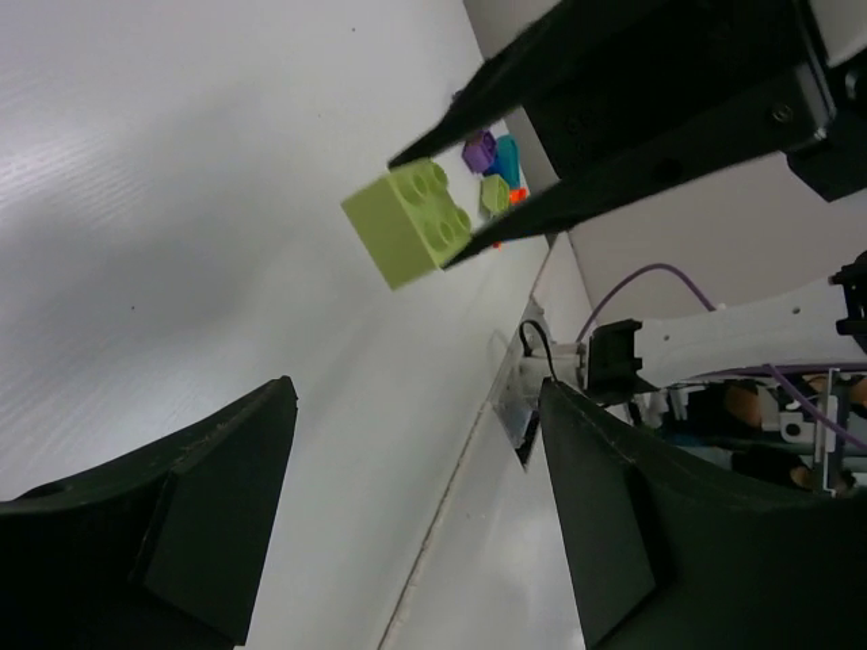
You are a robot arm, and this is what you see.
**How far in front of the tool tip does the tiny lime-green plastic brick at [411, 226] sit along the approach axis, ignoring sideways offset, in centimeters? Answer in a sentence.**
The forward distance from the fingertips along the approach axis to the tiny lime-green plastic brick at [411, 226] is 4.1 centimeters.

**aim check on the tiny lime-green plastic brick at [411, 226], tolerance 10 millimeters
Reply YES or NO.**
NO.

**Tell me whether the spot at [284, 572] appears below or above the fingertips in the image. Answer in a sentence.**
In the image, the spot at [284, 572] is below the fingertips.

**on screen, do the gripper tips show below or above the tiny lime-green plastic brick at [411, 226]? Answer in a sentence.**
The gripper tips appear below the tiny lime-green plastic brick at [411, 226] in the camera image.

